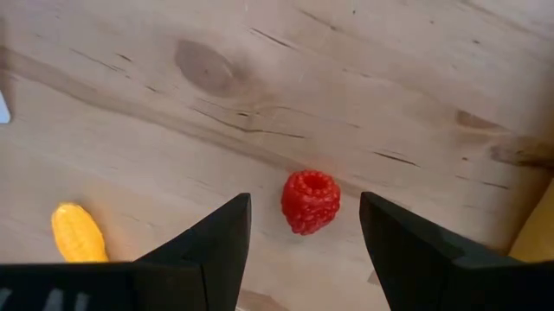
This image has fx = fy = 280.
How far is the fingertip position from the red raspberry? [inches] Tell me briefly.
The separation between the fingertips and the red raspberry measures 0.1 inches.

